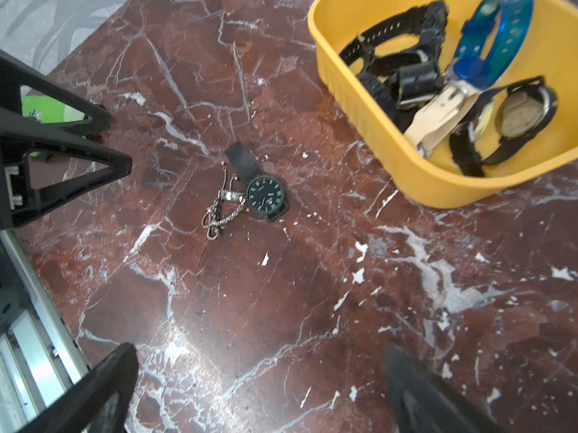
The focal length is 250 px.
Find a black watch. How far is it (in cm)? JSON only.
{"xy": [265, 194], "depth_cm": 25.4}
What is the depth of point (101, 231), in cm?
29.6
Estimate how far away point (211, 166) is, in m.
0.295
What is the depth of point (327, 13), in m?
0.271
